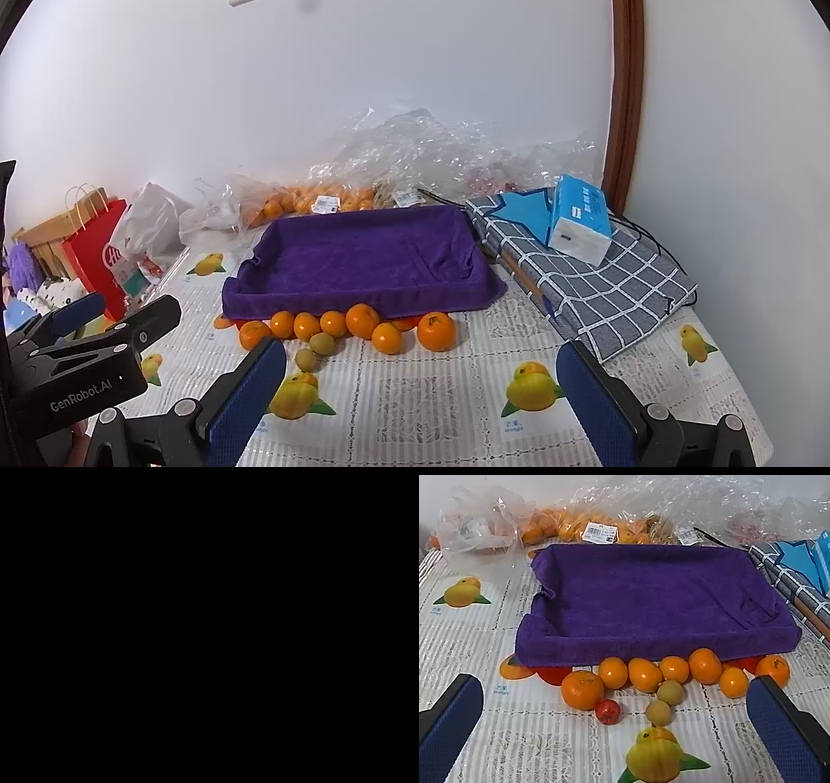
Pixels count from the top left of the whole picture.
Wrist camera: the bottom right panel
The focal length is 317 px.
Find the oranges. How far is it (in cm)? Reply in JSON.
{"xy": [647, 675], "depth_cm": 31.3}
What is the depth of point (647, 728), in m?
0.287
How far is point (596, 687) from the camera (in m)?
0.294
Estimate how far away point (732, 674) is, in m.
0.313
